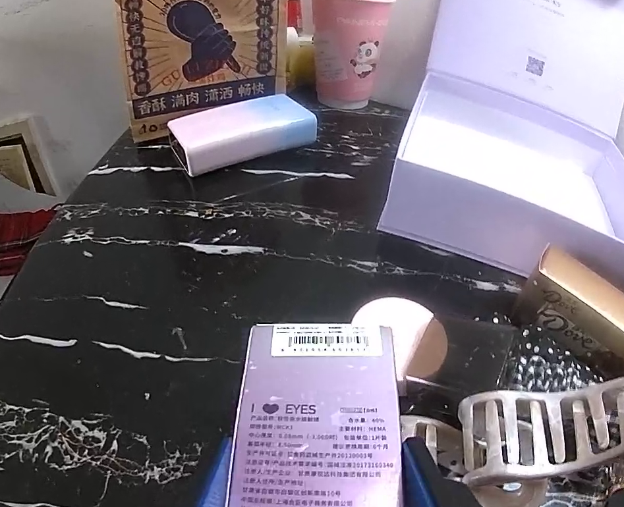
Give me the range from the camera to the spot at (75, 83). 67.5 centimeters
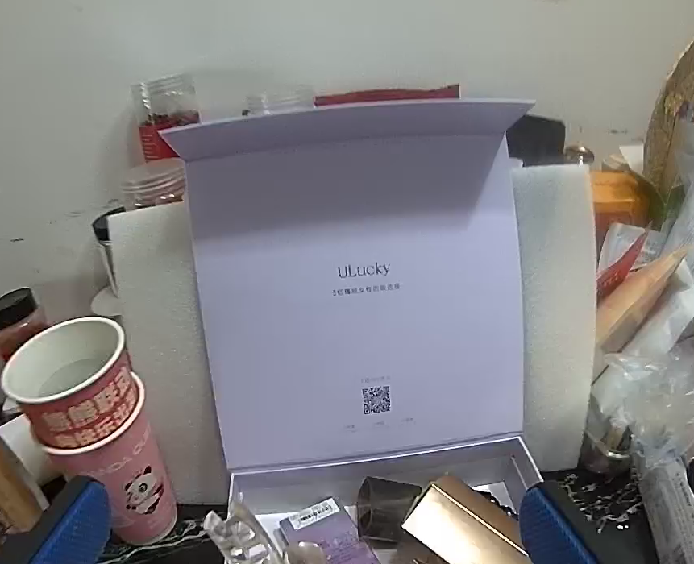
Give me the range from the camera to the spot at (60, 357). 30.5 centimeters
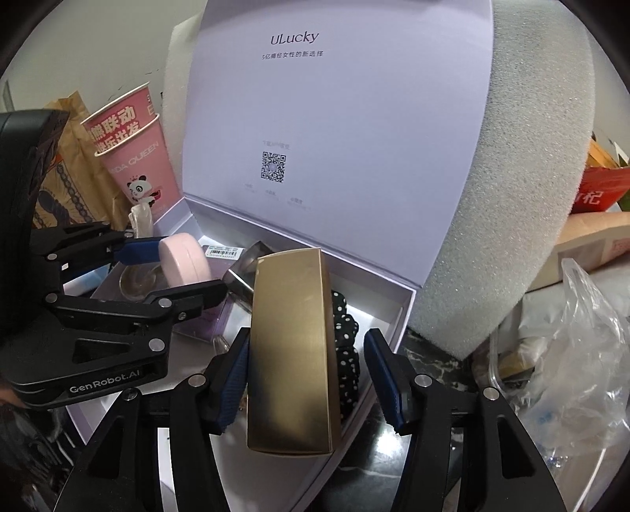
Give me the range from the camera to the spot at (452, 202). 10.5 centimeters
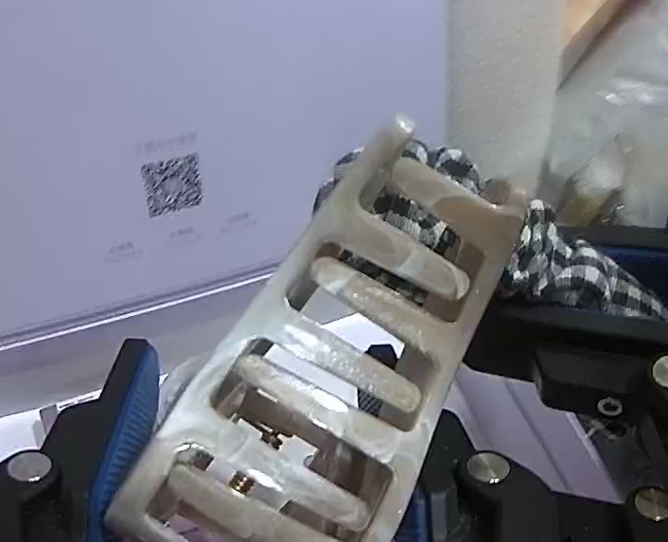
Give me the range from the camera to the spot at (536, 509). 7.5 centimeters
